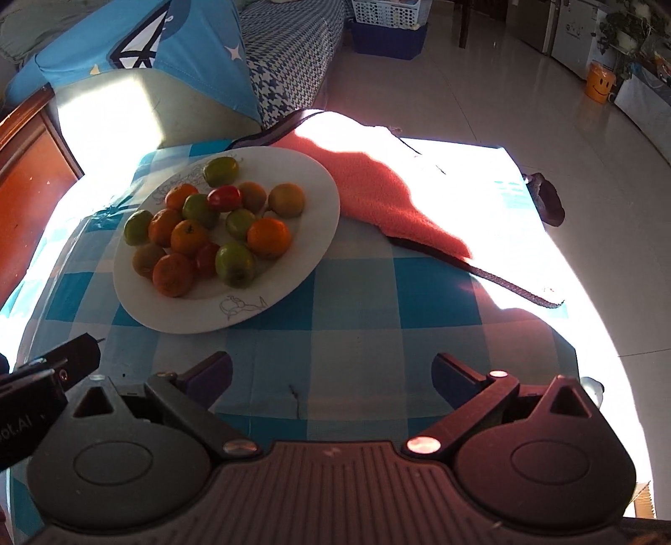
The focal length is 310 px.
**Can I get the width of the orange at pixel (269, 237) (mm)?**
28 mm

**please estimate depth for the white plate
(Unit: mm)**
197 mm

**dist the red tomato at pixel (222, 199) to the orange at pixel (269, 237) (mm)?**
55 mm

